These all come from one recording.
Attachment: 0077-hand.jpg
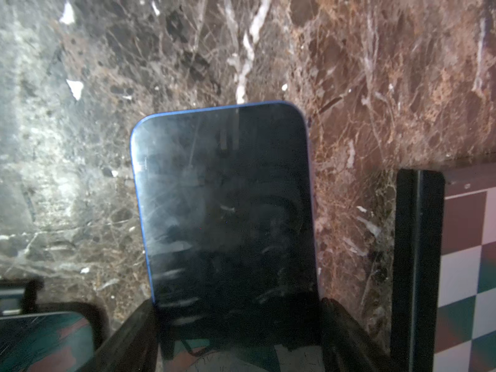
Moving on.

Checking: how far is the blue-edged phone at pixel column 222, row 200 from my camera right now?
3.3 inches.
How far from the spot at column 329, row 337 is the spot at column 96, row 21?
6.3 inches.
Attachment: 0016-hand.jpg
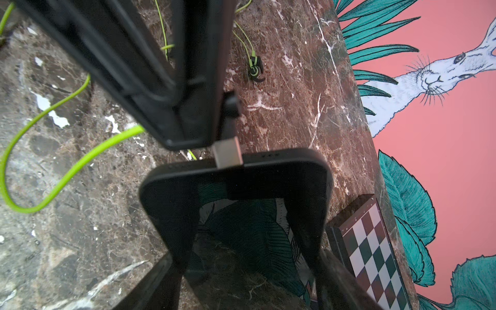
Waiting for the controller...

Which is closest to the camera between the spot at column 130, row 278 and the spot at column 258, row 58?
The spot at column 130, row 278.
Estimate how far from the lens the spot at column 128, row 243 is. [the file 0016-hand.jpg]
6.4 inches.
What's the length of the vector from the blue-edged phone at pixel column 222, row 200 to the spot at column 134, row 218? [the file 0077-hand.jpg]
2.1 inches.
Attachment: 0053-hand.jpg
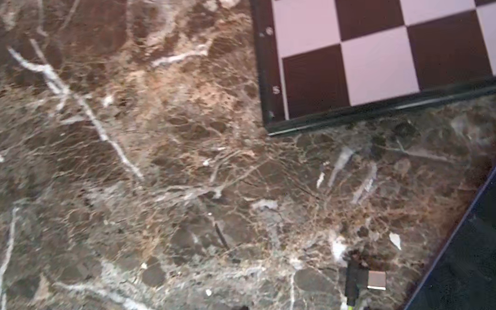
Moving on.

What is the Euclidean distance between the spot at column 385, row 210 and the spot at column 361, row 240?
0.8 inches.
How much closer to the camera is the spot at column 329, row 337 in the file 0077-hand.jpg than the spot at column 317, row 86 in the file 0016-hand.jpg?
10.9 inches.
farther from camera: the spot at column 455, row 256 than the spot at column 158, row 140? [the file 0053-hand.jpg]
Nope.
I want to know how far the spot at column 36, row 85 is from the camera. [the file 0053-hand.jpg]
10.7 inches.
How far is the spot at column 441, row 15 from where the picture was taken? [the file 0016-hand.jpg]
13.6 inches.
